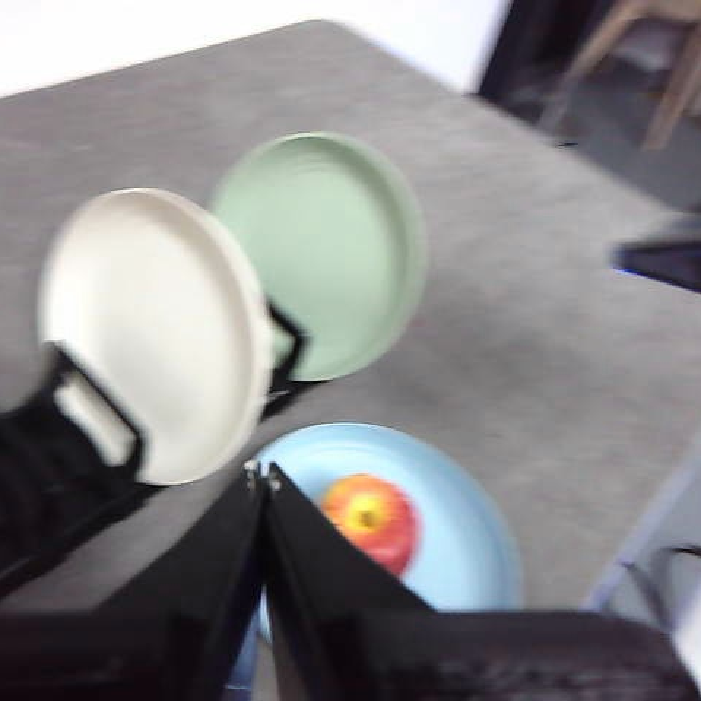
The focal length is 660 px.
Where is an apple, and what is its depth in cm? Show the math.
Pixel: (362, 504)
Endpoints: (333, 483), (415, 547)
Size in pixels = sqrt((415 - 333)^2 + (547 - 483)^2) = 104 px
True size ≈ 6.6 cm
Distance = focal length * true size / size in pixels = 660 * 6.6 / 104 = 41.9 cm
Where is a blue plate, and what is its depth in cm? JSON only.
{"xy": [463, 568], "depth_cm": 48.3}
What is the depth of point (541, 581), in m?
0.492
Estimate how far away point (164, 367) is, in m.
0.478
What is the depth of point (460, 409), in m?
0.592
